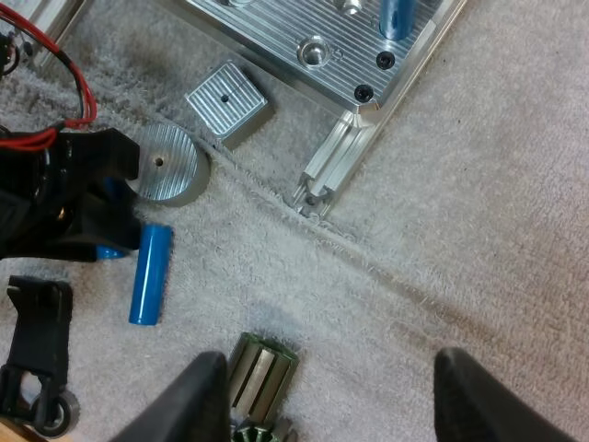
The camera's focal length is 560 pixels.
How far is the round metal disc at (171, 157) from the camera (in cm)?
35.2
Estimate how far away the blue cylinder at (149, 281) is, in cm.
34.9
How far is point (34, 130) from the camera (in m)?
0.39
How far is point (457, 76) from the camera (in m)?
0.36
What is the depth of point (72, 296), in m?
0.38
